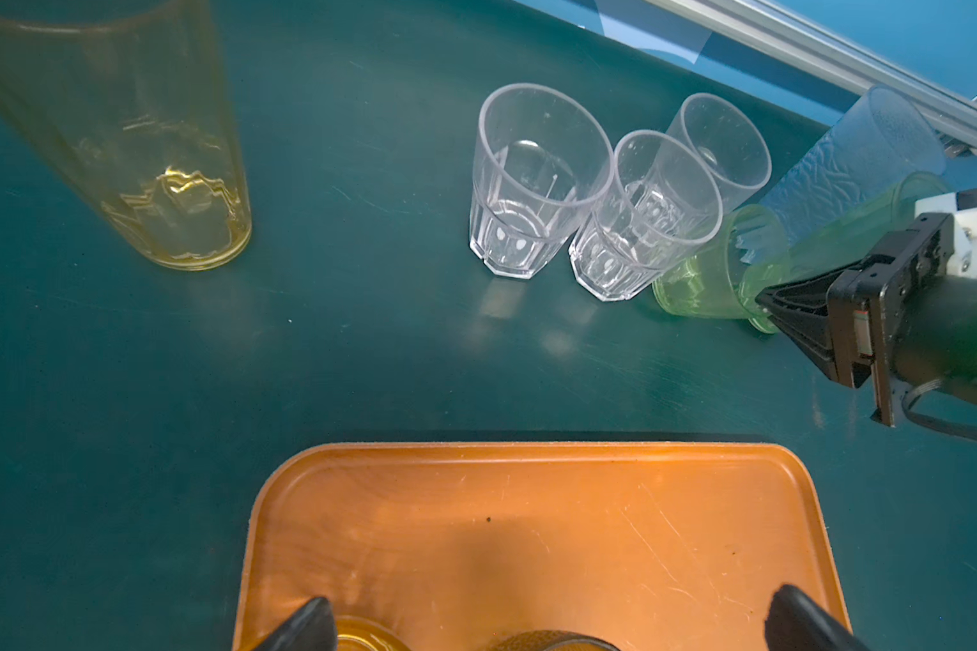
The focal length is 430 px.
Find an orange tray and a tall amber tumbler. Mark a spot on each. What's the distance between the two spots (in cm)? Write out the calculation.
Orange tray: at (641, 546), depth ≈ 27.8 cm
Tall amber tumbler: at (78, 25), depth ≈ 12.3 cm
Difference across the image ≈ 27.9 cm
Depth difference = 27.8 − 12.3 = 15.5 cm
Straight-line distance = √(difference across the image² + depth difference²) = √(27.9² + 15.5²) = 31.9 cm
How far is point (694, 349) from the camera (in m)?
0.357
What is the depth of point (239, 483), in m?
0.214
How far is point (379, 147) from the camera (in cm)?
30.9
